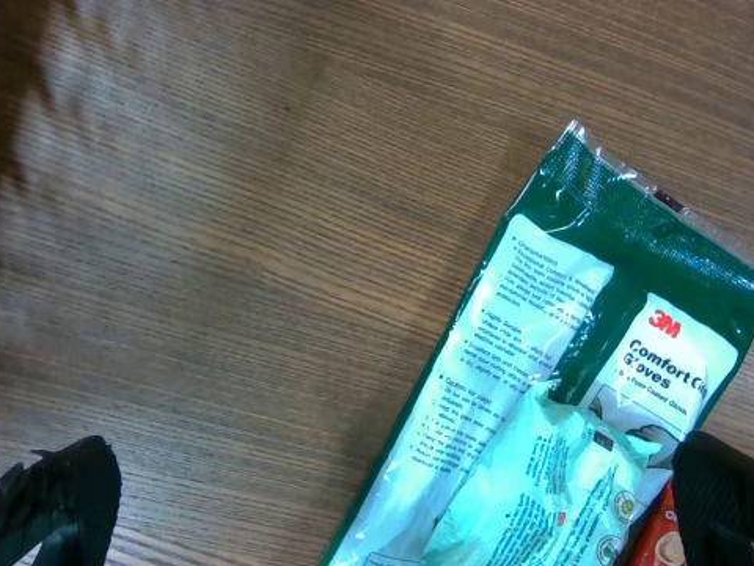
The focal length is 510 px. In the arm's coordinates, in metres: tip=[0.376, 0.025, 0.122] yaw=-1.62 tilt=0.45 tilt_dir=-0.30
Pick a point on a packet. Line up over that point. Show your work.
Packet: at (541, 510)
Going straight down, the gripper lands at: (368, 352)
Error right in the picture: about 0.065 m
Error up in the picture: about -0.056 m
Picture right, in the arm's axes = (cos(yaw), sin(yaw)) = (cos(-1.62), sin(-1.62)) = (-0.049, -0.999)
Picture up, in the arm's axes = (-sin(yaw), cos(yaw)) = (0.999, -0.049)
Move = error right * picture right + error up * picture up = 0.065 * (-0.049, -0.999) + (-0.056) * (0.999, -0.049) = (-0.059, -0.062) m
Target = tip + move = (0.376, 0.025) + (-0.059, -0.062) = (0.317, -0.037) m
Distance to move = sqrt((-0.059)^2 + (-0.062)^2) = 0.086 m
Already lined up (within 0.02 m)? 0.086 >= 0.02, so no
